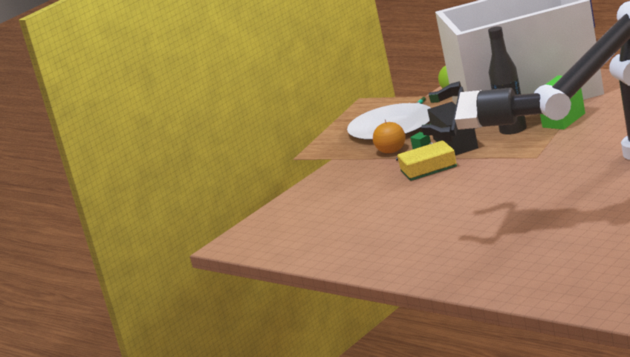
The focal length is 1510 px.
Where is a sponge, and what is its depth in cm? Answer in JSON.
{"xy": [426, 161], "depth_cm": 313.6}
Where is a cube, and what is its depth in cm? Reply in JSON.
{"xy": [420, 140], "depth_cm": 326.5}
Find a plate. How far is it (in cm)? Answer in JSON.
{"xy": [394, 113], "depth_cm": 350.5}
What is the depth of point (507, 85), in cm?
321.2
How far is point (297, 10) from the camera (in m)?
3.650
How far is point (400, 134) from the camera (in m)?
3.276
